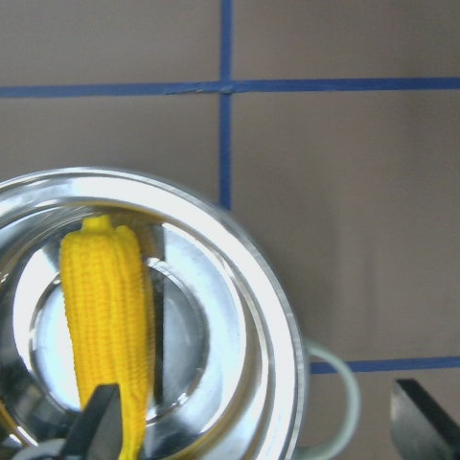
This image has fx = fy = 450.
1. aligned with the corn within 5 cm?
no
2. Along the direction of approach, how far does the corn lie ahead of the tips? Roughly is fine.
about 13 cm
